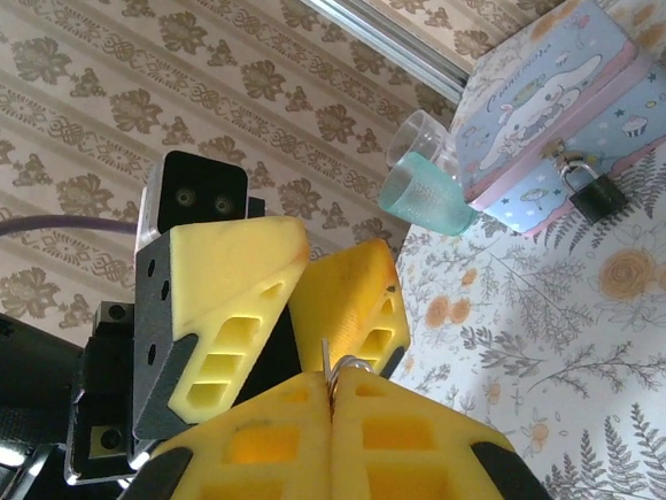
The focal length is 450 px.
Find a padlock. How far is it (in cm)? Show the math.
Pixel: (598, 199)
Endpoints: (564, 165), (612, 213)
Size in the image = √((612 - 564)² + (213 - 165)²) = 68 px
True size ≈ 5.3 cm
Depth = focal length · true size / size in the image = 450 · 5.3 / 68 = 35.1 cm
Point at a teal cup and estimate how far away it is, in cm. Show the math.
Pixel: (419, 193)
Endpoints: (388, 174), (472, 222)
Size in the image = √((472 - 388)² + (222 - 174)²) = 97 px
True size ≈ 11.6 cm
Depth = focal length · true size / size in the image = 450 · 11.6 / 97 = 53.8 cm
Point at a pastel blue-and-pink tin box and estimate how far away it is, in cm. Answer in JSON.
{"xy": [593, 92], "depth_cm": 32.8}
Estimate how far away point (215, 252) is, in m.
0.117
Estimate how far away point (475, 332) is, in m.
0.434
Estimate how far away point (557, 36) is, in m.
0.405
